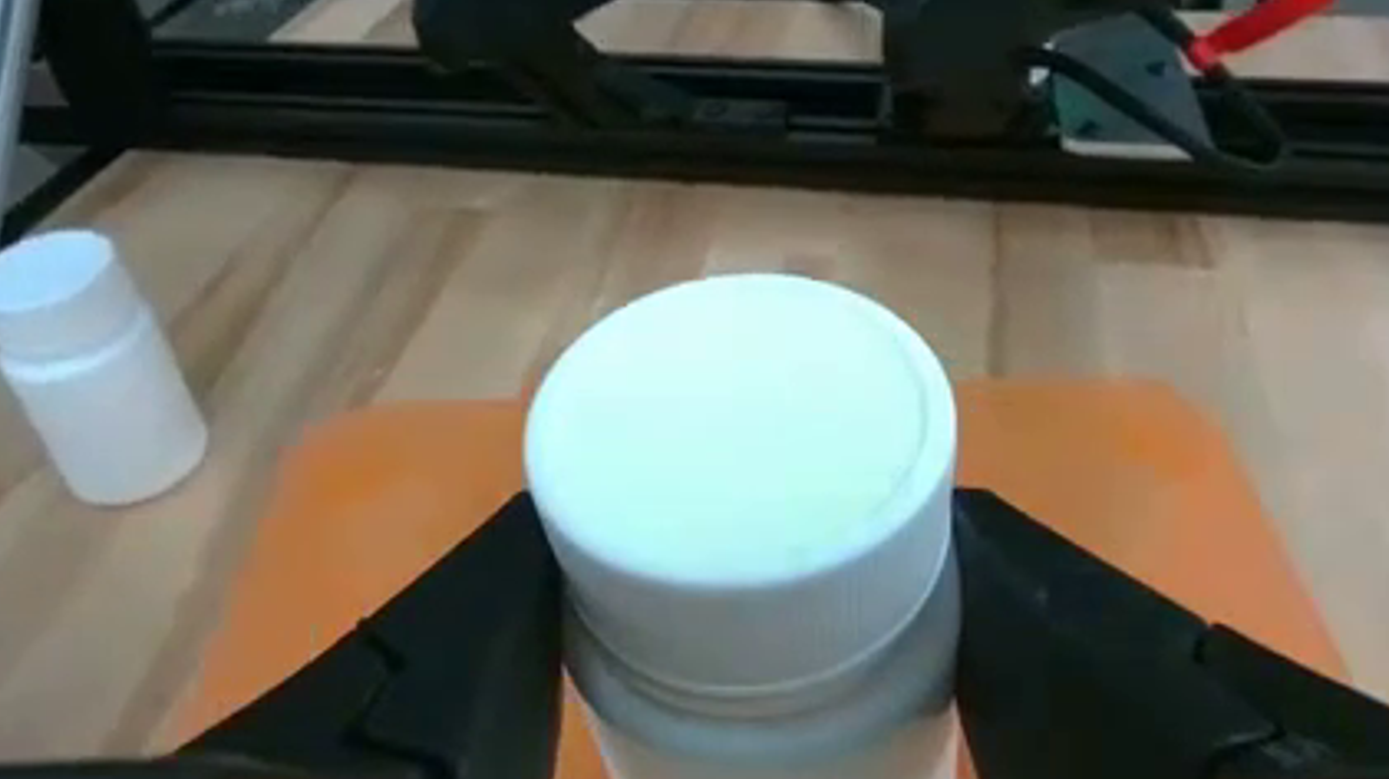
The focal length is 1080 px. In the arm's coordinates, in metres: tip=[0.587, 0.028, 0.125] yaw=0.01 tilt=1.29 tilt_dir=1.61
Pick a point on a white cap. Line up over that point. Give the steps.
White cap: at (743, 473)
Spot straight below the gripper: (774, 549)
Error right in the picture ≈ -0.002 m
Error up in the picture ≈ -0.001 m
Picture right, in the arm's axes = (cos(yaw), sin(yaw)) = (cos(0.01), sin(0.01)) = (1.000, 0.010)
Picture up, in the arm's axes = (-sin(yaw), cos(yaw)) = (-0.010, 1.000)
Move = error right × picture right + error up × picture up = -0.002 × (1.000, 0.010) + (-0.001) × (-0.010, 1.000) = (-0.002, -0.001) m
Target = tip + move = (0.587, 0.028) + (-0.002, -0.001) = (0.585, 0.027) m
Length of the move = √((-0.002)² + (-0.001)²) = 0.002 m
Lined up before the move (within 0.02 m)? 0.002 < 0.02, so yes
